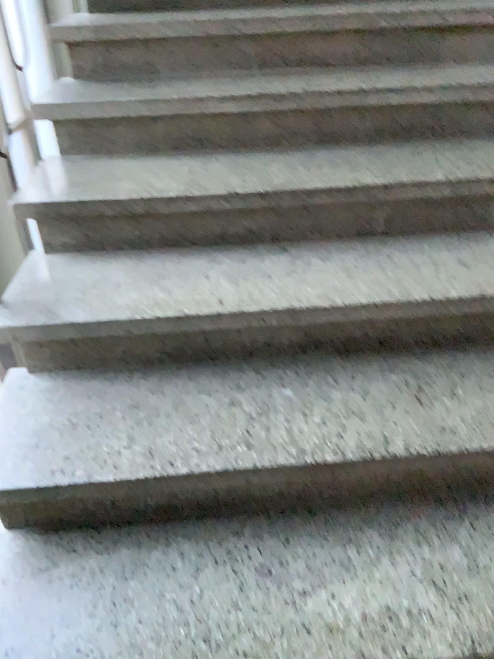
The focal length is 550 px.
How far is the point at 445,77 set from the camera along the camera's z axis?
1688 millimetres

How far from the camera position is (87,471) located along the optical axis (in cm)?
107

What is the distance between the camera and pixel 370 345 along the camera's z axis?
1.34m

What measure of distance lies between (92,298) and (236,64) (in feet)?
3.26

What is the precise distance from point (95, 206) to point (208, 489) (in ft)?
2.51

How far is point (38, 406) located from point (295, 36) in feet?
4.55

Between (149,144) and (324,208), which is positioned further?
(149,144)

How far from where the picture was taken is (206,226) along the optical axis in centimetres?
147

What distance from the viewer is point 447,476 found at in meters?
1.15

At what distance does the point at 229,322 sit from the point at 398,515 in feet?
1.79

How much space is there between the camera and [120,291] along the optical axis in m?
1.33

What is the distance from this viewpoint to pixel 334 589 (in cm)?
102

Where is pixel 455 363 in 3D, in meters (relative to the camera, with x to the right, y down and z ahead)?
(0.50, 0.10, 1.32)

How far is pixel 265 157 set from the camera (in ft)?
5.27

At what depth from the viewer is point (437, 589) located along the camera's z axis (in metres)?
1.01

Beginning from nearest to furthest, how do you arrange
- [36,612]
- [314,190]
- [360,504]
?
1. [36,612]
2. [360,504]
3. [314,190]

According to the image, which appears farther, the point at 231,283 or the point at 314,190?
the point at 314,190

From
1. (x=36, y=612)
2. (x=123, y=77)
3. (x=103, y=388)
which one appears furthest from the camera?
(x=123, y=77)

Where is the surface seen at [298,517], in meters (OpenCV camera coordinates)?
(0.11, 0.41, 1.16)

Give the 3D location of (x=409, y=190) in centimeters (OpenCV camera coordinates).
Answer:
(43, -34, 144)

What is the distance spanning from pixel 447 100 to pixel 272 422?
1097 millimetres

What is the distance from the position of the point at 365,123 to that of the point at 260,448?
1.04m
